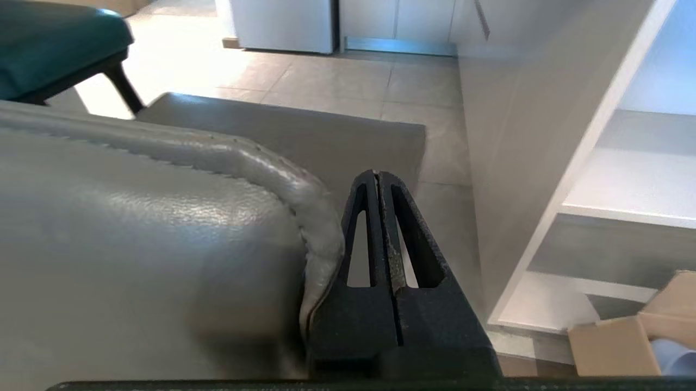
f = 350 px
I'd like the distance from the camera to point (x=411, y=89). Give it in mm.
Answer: About 1898 millimetres.
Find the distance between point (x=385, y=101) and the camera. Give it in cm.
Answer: About 183.8 centimetres.
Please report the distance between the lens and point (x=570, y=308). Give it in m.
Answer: About 0.812 metres.
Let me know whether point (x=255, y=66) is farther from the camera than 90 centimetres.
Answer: Yes.
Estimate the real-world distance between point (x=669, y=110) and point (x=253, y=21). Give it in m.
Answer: About 2.171 metres.
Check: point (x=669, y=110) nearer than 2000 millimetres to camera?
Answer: Yes.
